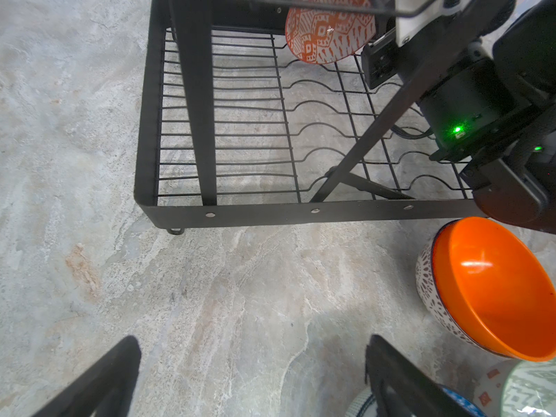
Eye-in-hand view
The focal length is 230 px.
1. Estimate how far from the lens the orange bowl @ 503,288 is.
around 25.7 cm
2. i need the depth for the spot at pixel 435,293
around 22.1 cm
3. Check whether the distance from the camera to the spot at pixel 68,390 is below 10 cm.
yes
4. Of the two, the spot at pixel 67,206 and the spot at pixel 509,239, which one is farther back?
the spot at pixel 509,239
5. What's the z-distance of the spot at pixel 39,386 from the camera?
around 16.8 cm
6. Let me know the depth of the spot at pixel 256,75.
around 33.5 cm
7. Estimate the camera's range to the spot at pixel 327,385.
around 22.3 cm
